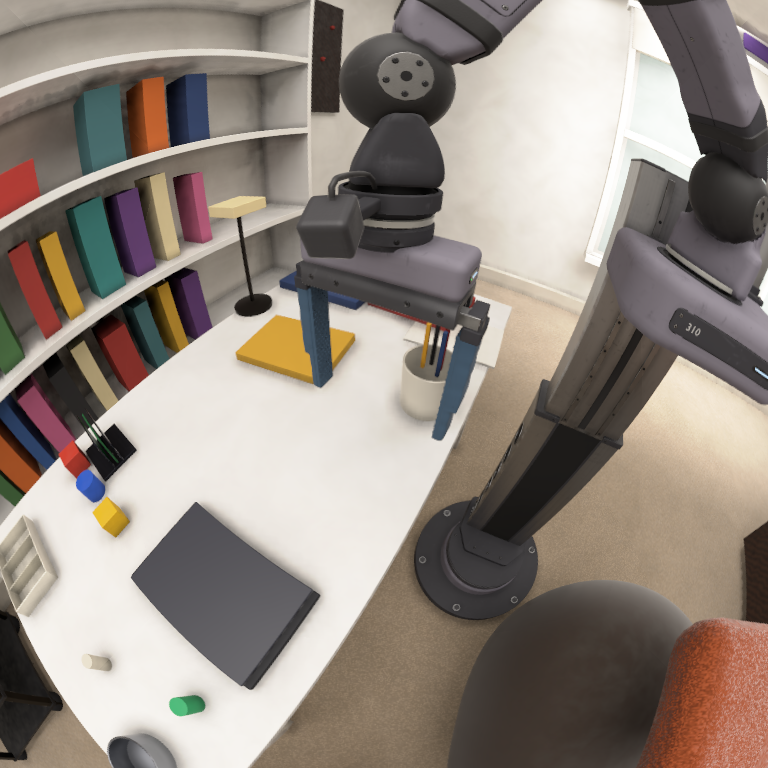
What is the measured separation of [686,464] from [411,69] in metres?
2.32

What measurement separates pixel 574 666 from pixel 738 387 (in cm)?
56.7

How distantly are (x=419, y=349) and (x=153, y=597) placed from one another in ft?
2.10

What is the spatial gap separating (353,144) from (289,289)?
174.8cm

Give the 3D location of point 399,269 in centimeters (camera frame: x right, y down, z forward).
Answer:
(1.0, -7.4, 20.2)

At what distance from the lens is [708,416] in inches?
65.33

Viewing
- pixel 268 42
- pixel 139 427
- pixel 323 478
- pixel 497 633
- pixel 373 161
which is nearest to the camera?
pixel 373 161

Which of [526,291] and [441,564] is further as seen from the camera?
[526,291]

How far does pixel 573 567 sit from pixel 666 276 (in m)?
1.27

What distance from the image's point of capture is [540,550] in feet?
3.60

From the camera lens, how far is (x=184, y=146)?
2.363 ft

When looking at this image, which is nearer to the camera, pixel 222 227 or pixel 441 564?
pixel 441 564

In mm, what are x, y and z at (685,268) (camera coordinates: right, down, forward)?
(328, -126, 234)

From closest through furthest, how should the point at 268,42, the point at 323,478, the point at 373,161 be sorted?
1. the point at 373,161
2. the point at 323,478
3. the point at 268,42

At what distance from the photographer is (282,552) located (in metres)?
0.43

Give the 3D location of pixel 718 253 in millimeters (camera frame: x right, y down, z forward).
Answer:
(372, -145, 207)

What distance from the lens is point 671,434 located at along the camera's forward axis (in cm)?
153.7

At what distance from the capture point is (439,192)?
0.18 metres

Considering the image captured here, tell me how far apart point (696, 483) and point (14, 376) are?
3058 millimetres

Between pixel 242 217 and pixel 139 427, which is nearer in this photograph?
pixel 139 427

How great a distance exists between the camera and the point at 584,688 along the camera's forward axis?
339 millimetres

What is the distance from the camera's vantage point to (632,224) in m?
0.34

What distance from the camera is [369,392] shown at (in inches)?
27.13
